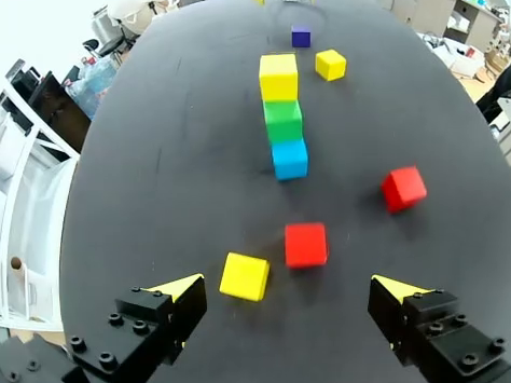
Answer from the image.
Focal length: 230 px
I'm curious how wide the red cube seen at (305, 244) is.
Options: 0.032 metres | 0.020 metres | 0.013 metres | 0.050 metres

0.032 metres

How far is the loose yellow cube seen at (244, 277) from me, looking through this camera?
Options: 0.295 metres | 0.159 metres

0.159 metres

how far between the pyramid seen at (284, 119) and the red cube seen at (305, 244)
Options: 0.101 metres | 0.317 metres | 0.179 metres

0.101 metres

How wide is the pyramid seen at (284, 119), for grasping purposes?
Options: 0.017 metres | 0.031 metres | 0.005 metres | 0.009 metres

0.031 metres

